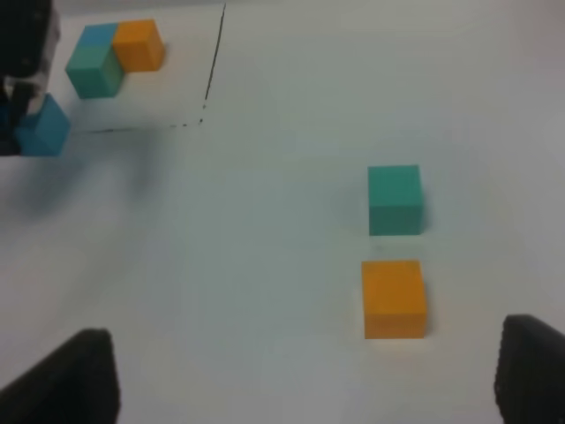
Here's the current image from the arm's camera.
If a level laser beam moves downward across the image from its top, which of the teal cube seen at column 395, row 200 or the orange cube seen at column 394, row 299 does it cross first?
the teal cube
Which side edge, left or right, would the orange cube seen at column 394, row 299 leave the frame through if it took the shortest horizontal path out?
right
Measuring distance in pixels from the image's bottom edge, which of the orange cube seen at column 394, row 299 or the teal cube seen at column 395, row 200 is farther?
the teal cube
